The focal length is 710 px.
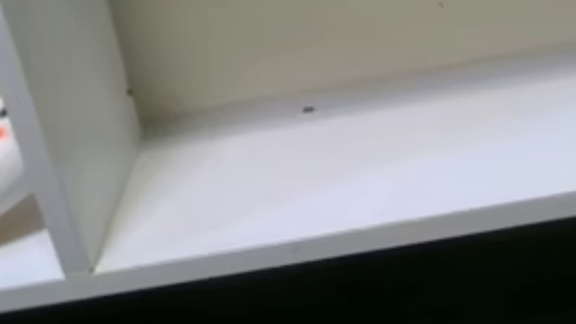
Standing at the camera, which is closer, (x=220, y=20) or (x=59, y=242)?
(x=59, y=242)

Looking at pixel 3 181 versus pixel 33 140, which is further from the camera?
pixel 3 181

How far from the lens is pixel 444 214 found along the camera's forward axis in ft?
1.027

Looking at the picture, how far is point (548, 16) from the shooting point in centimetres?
47.2

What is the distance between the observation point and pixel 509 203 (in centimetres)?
31.2

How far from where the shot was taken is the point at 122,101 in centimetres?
43.1

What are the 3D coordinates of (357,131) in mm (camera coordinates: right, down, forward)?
(40, -17, 415)

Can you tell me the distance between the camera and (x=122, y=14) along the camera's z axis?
0.450 meters

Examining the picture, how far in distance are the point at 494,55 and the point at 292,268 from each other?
198 millimetres

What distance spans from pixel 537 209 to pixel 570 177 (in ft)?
0.081

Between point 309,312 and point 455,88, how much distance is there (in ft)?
0.553

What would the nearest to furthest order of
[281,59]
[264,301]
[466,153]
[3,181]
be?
[3,181] → [466,153] → [264,301] → [281,59]

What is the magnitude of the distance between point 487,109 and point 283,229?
0.530 ft

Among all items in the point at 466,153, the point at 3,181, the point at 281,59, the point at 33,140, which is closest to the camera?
the point at 33,140

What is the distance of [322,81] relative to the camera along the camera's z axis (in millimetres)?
483

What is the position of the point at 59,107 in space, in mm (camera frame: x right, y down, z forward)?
(-101, -24, 315)

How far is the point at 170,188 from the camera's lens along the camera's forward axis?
1.265ft

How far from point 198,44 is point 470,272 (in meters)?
0.221

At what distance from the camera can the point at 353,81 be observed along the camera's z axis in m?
0.484

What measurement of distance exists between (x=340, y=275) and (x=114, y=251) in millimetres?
153

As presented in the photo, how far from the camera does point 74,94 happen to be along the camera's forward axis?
13.36 inches

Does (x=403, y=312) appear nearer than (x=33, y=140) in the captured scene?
No

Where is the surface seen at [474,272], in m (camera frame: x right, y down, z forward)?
(0.108, 0.064, 0.410)
